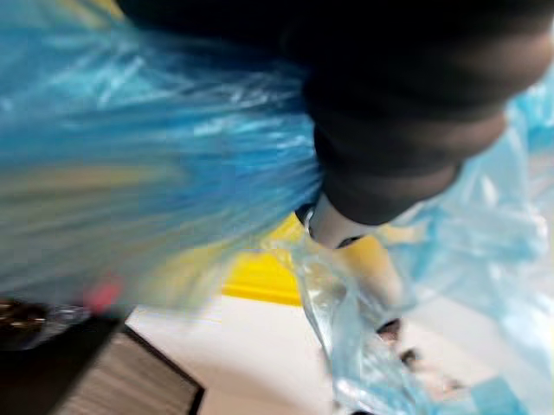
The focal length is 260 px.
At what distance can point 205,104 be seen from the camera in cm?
7.9

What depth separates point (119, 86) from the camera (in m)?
0.076

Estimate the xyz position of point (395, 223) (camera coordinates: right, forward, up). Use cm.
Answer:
(7.4, 17.7, -0.6)

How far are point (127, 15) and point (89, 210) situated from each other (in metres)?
0.077

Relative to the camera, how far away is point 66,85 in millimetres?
75

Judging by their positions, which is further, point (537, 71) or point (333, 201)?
point (333, 201)

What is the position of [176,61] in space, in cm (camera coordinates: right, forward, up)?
(-2.9, 7.0, 4.1)

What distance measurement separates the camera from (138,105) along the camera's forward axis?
0.081 m

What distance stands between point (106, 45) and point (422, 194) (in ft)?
0.300

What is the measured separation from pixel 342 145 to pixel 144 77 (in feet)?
0.193

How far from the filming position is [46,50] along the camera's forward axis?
0.230 ft

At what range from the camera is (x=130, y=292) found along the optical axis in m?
0.143

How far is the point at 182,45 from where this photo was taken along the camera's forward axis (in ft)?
0.218

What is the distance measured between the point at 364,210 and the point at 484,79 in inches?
1.55

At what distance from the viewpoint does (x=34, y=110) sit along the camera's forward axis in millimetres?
79

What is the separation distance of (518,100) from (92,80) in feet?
0.622

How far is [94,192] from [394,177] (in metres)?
0.110

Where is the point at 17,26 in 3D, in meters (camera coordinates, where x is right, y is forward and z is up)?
(-0.070, 0.067, 0.049)

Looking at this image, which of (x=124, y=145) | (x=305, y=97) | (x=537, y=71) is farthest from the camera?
(x=124, y=145)

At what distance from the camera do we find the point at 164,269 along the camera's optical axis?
13.3 centimetres

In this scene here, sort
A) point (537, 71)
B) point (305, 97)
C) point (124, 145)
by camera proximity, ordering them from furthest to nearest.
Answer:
point (124, 145)
point (305, 97)
point (537, 71)

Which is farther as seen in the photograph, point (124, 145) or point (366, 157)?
point (124, 145)

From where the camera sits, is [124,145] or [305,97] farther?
[124,145]
